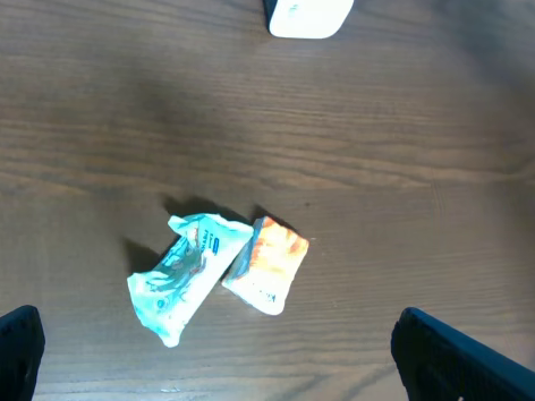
<question>From the wrist camera view, how far is the snack packet at [169, 289] from the fingertips in millimeters? No need to be exact.</question>
<answer>around 208 millimeters</answer>
